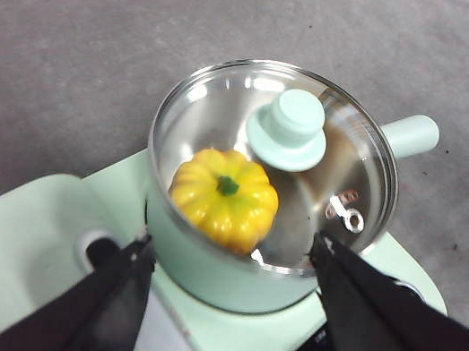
Operator: need to line the fingers up with the knob near (288,129), which way, left or right? Tell me briefly.
Robot: I'm going with right.
Operator: Are you pointing at the pumpkin near (225,200) closely enough that the miss is under 3 cm?
Robot: No.
Operator: Would the pumpkin near (225,200) remain out ahead of the end effector after it moves 30 cm forward?
Robot: No.
Operator: Distance from the jaw tips to the knob near (288,129) along the approach axis? Tell me briefly.
Robot: Something like 10.9 cm.
